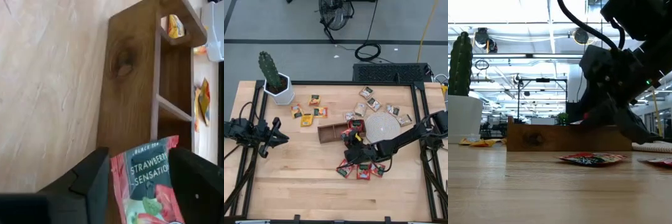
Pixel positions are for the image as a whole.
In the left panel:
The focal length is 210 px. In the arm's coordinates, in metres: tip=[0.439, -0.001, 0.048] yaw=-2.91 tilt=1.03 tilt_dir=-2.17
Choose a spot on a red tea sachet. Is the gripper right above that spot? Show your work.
Red tea sachet: at (145, 186)
Going straight down, the gripper lands at: (134, 151)
Error right in the image ~ 0.010 m
Error up in the image ~ -0.019 m
Image right, in the arm's axes = (cos(yaw), sin(yaw)) = (cos(-2.91), sin(-2.91)) = (-0.973, -0.230)
Image up, in the arm's axes = (-sin(yaw), cos(yaw)) = (0.230, -0.973)
Move = error right * image right + error up * image up = 0.010 * (-0.973, -0.230) + (-0.019) * (0.230, -0.973) = (-0.014, 0.016) m
Target = tip + move = (0.439, -0.001) + (-0.014, 0.016) = (0.425, 0.015) m
Distance to move = sqrt((-0.014)**2 + 0.016**2) = 0.021 m
Lined up (within 0.02 m)? 0.021 >= 0.02, so no
